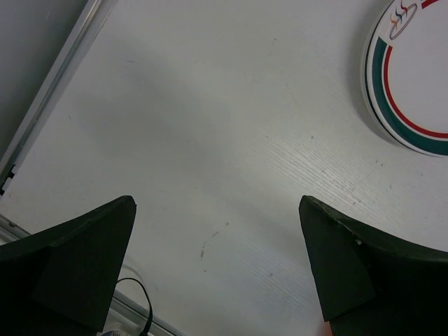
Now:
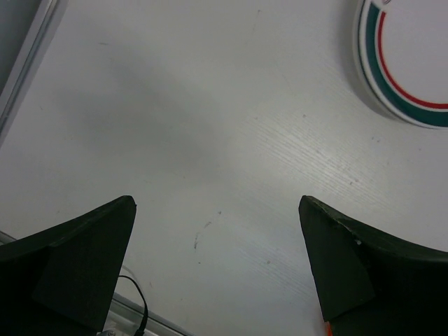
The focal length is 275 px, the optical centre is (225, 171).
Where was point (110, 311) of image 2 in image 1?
[116, 313]
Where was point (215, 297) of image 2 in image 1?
[218, 305]
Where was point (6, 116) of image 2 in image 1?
[37, 122]
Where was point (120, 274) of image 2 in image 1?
[128, 276]
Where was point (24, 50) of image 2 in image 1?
[59, 64]
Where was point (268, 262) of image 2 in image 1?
[271, 274]
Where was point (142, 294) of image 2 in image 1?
[148, 297]
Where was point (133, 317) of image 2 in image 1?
[137, 320]
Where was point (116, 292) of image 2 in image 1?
[123, 294]
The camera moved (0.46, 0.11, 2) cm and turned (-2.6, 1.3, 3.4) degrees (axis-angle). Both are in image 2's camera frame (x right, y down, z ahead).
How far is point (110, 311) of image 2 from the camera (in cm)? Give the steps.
Match in image 1: (116, 313)
Lens distortion: small
Corrected for the turn = (116, 313) rotated by (2.6, -1.3, -3.4) degrees = (119, 305)
Disparity in x = 119 - 110 = 9 px, too small to triangulate
Depth by eye ≈ 36.1 cm
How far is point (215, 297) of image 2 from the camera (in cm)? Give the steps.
Match in image 1: (218, 305)
Lens distortion: small
Corrected for the turn = (218, 305) rotated by (2.6, -1.3, -3.4) degrees = (219, 290)
Disparity in y = 290 - 297 = -7 px, too small to triangulate
Depth by eye ≈ 35.9 cm
